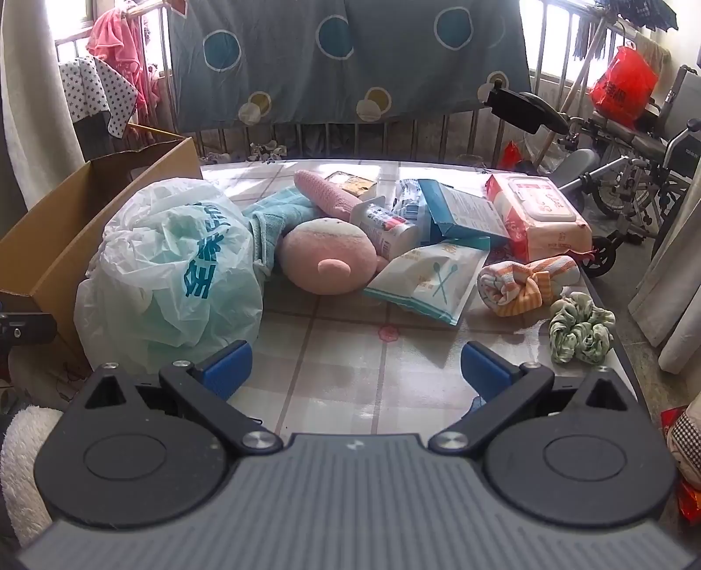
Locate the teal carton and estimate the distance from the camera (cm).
column 460, row 211, 38.1 centimetres
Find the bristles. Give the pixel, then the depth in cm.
Not in this picture.
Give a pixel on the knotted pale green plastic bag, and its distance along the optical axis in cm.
column 175, row 272, 20.7 centimetres
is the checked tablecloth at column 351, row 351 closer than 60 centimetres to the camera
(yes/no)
Yes.
